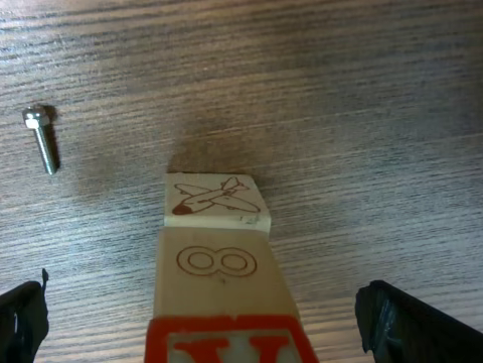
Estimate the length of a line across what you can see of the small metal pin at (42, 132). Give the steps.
Actual span ≈ 1.9 cm
Endpoints: (31, 107), (55, 161)
Span in pixels = sqrt((55 - 31)^2 + (161 - 107)^2) = 59 px
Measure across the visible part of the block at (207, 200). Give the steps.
Actual span ≈ 3.0 cm
Endpoints: (166, 198), (264, 204)
Span in pixels = sqrt((264 - 166)^2 + (204 - 198)^2) = 98 px
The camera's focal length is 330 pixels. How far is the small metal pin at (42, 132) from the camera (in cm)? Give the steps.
Depth = focal length * actual span / span in pixels = 330 * 1.9 / 59 = 10.6 cm
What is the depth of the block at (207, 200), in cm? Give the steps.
Depth = focal length * actual span / span in pixels = 330 * 3.0 / 98 = 10.1 cm
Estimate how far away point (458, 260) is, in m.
0.147
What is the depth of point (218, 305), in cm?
6.7
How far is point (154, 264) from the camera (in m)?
0.133
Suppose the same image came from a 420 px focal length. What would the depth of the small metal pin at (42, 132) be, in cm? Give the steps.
Depth = focal length * actual span / span in pixels = 420 * 1.9 / 59 = 13.5 cm
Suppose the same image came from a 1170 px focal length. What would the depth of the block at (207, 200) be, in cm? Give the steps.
Depth = focal length * actual span / span in pixels = 1170 * 3.0 / 98 = 35.8 cm
